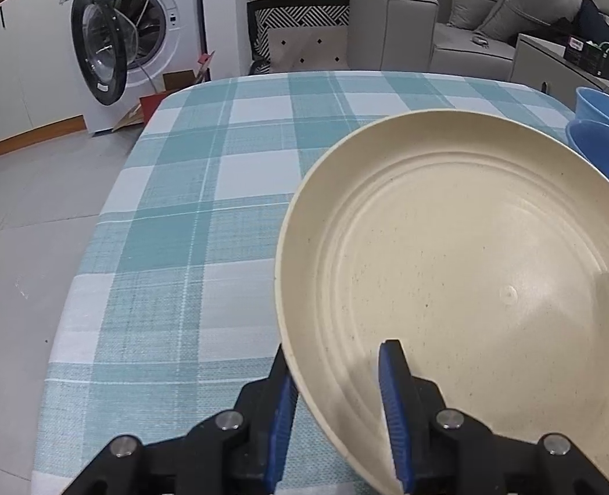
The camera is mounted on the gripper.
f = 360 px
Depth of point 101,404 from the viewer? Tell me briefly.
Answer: It's roughly 6.8 inches from the lens.
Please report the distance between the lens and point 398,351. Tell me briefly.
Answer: It's about 4.3 inches away.
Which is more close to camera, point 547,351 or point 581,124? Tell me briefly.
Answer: Should be point 547,351.
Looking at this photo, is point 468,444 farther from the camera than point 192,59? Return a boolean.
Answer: False
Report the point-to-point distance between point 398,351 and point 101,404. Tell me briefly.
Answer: Around 6.9 inches, point to point.
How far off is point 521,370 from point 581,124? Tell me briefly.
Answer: Roughly 10.5 inches in a straight line.
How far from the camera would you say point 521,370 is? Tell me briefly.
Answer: Roughly 4.7 inches from the viewpoint.
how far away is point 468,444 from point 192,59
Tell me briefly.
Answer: Straight line: 59.6 inches.
